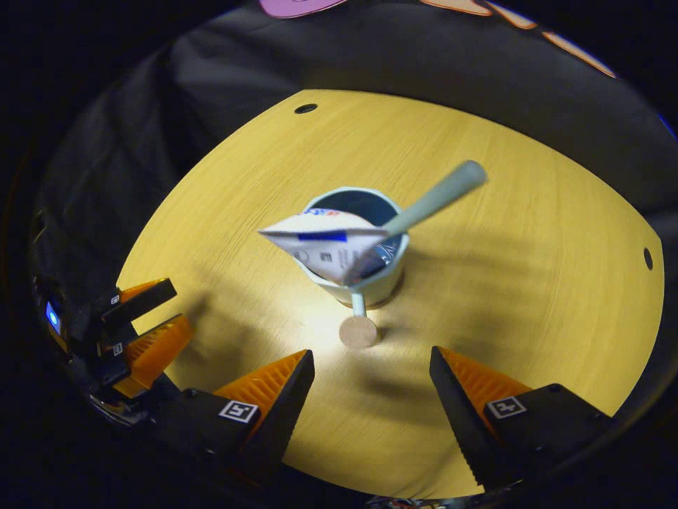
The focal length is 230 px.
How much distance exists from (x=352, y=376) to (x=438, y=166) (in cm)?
32.1

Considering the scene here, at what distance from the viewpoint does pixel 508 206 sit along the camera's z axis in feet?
0.76

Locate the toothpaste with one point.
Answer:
(325, 243)

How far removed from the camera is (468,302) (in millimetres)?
202

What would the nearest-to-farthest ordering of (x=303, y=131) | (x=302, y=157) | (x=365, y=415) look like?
(x=365, y=415) < (x=302, y=157) < (x=303, y=131)

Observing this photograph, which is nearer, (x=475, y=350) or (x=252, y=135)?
(x=475, y=350)

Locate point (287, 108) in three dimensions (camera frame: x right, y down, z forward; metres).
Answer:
(-0.142, -0.408, 0.443)

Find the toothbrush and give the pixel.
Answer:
[438, 194]

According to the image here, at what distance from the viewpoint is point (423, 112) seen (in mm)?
344

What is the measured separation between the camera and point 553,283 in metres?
0.18

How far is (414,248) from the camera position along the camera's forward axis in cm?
23.9

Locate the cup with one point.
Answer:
(371, 279)

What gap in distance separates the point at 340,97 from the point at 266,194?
13.93 inches

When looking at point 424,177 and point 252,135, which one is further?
point 252,135

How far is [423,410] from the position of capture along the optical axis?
0.17 meters

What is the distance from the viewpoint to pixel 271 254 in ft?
0.90

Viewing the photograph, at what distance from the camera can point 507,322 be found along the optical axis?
0.592ft

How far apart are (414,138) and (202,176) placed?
0.42 metres

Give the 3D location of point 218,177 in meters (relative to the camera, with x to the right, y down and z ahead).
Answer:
(-0.239, -0.169, 0.373)

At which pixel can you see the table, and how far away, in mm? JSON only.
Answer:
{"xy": [518, 283], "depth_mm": 193}

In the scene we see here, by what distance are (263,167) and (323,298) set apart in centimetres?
27.2
